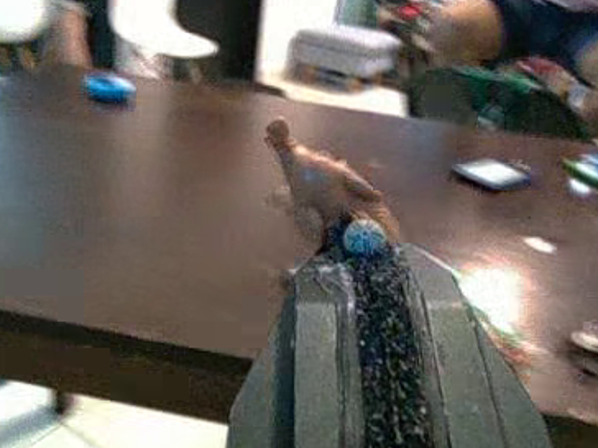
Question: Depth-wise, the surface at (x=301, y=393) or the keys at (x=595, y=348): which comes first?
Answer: the surface at (x=301, y=393)

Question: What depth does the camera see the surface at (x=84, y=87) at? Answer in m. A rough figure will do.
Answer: 0.98 m

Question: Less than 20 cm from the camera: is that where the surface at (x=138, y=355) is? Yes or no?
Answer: no

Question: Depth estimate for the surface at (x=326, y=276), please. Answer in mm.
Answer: 94 mm

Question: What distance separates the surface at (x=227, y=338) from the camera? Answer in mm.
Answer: 437 mm

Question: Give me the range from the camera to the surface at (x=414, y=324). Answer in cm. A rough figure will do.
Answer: 9 cm

